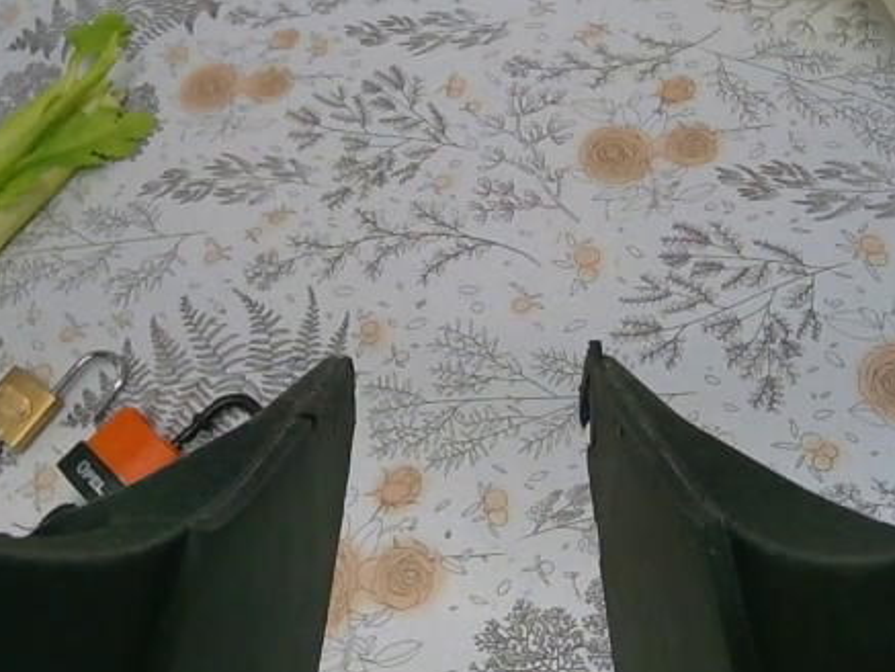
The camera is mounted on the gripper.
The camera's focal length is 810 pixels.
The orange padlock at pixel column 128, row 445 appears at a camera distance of 378 millimetres.
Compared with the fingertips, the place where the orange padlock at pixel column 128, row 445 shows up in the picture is lower.
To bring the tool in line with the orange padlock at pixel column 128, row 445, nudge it left.
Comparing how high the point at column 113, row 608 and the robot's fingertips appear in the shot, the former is lower.
